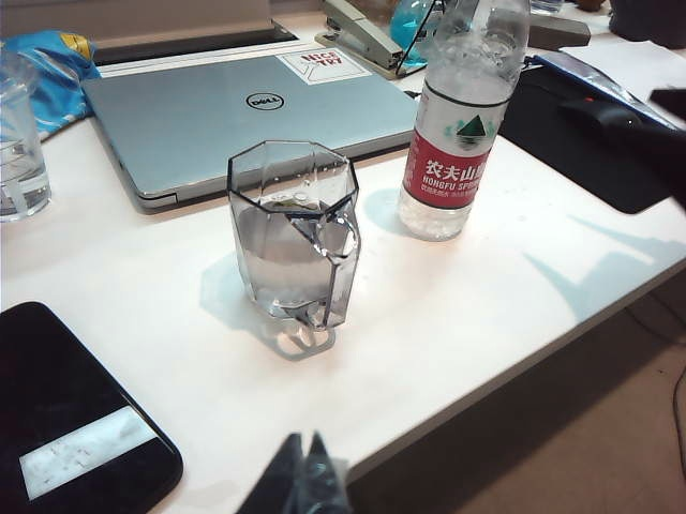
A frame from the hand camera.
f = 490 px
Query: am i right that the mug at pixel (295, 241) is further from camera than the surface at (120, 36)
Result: no
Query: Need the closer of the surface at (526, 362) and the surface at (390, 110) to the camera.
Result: surface at (526, 362)
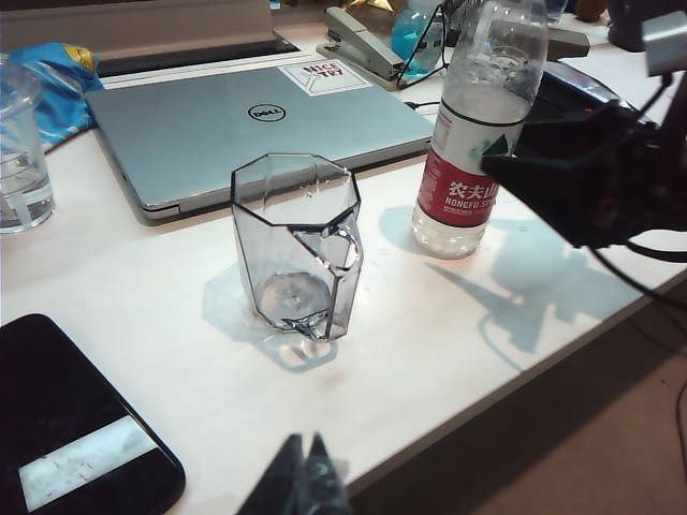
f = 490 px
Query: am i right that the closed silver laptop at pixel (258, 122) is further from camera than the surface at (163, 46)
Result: no
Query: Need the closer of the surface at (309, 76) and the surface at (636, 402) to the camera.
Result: surface at (309, 76)
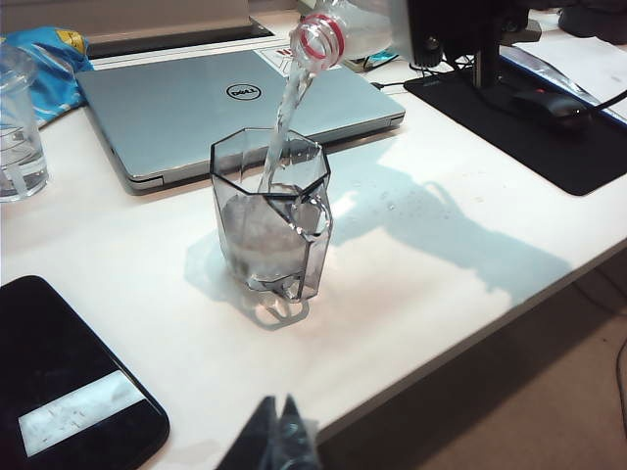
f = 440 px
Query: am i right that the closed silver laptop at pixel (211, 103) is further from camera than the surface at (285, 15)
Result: no
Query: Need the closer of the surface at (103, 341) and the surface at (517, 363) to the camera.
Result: surface at (103, 341)
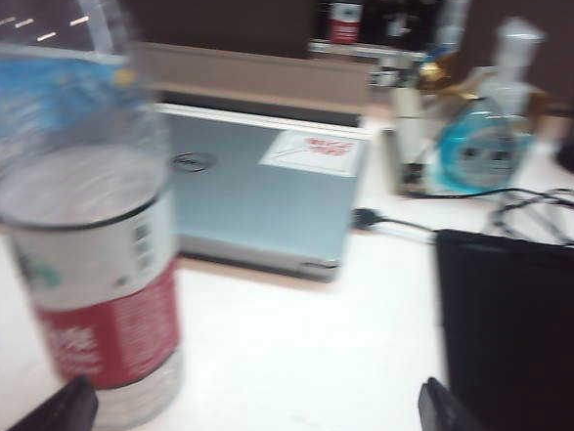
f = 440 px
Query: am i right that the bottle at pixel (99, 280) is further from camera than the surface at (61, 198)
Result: yes
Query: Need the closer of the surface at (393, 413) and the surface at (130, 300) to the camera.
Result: surface at (130, 300)
